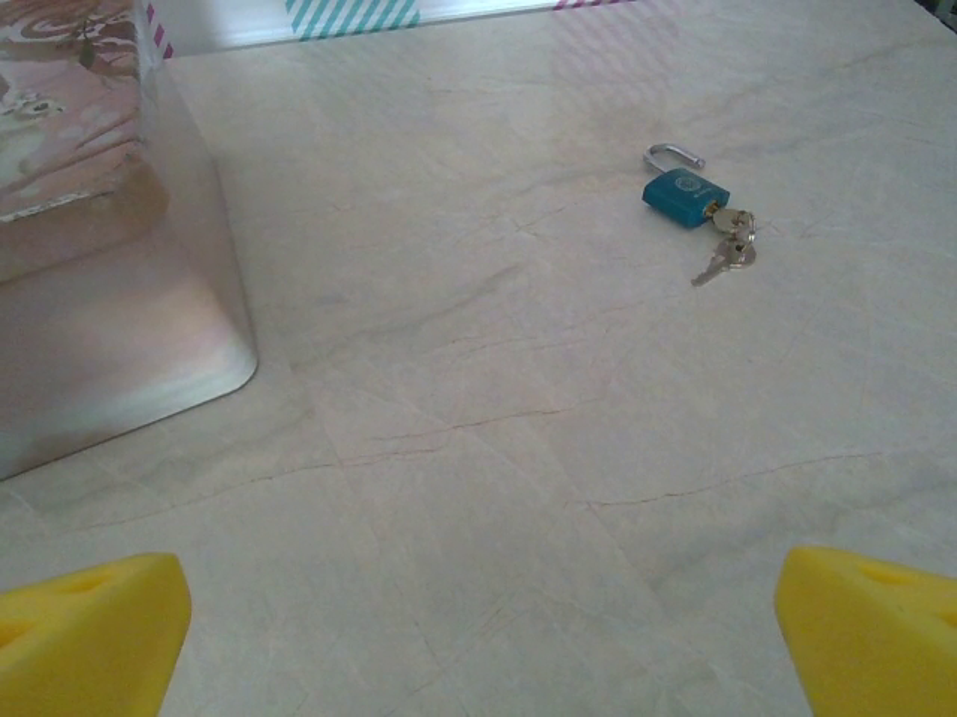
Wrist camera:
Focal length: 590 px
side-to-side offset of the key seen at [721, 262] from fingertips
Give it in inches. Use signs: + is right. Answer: 3.6
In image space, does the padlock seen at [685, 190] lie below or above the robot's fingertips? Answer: Above.
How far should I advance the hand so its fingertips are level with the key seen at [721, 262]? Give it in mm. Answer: 148
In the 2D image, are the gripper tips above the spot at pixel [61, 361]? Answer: No.
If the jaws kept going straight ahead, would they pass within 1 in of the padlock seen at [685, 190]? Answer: No.
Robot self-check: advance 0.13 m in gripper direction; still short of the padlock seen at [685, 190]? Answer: Yes.
